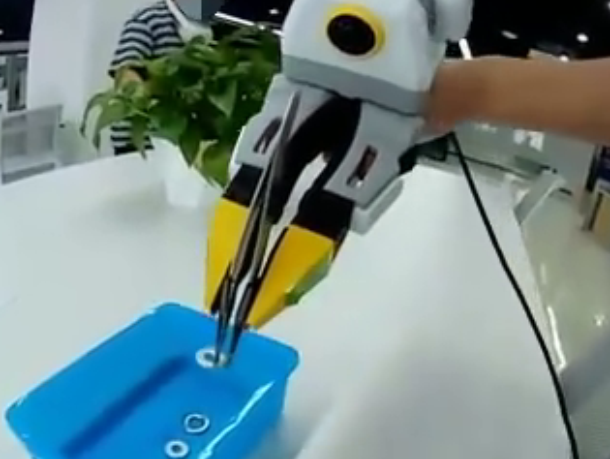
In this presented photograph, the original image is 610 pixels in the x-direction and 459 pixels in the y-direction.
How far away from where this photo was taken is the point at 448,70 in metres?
0.245

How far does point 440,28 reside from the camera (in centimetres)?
17.8

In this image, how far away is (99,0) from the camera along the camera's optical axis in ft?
8.271

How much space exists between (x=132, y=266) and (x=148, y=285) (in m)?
0.059

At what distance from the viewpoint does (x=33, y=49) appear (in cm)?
275.9

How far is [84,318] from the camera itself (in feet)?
1.195

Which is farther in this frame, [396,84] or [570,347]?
[570,347]

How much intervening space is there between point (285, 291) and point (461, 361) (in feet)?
0.945

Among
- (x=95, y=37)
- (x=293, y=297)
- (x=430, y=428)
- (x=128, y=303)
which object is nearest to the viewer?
(x=293, y=297)

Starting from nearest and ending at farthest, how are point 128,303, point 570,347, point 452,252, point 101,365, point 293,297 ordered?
1. point 293,297
2. point 101,365
3. point 128,303
4. point 452,252
5. point 570,347

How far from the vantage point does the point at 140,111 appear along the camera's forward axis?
0.610 metres

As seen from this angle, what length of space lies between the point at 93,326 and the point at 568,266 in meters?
4.308

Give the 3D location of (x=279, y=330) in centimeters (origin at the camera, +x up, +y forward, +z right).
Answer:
(-9.8, 39.1, -2.5)

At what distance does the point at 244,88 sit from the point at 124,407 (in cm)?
49.0

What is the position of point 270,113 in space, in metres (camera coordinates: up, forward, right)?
(0.062, 0.210, -0.018)

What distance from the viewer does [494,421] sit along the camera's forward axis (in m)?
0.294

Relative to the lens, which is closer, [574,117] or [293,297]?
[293,297]

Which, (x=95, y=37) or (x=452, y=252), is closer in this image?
(x=452, y=252)

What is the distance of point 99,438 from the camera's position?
226mm

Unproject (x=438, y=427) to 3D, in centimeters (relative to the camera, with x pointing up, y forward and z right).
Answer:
(-15.2, 28.3, 10.7)

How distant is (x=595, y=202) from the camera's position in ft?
15.346

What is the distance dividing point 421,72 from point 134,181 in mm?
863

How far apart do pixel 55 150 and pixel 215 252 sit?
2659 millimetres
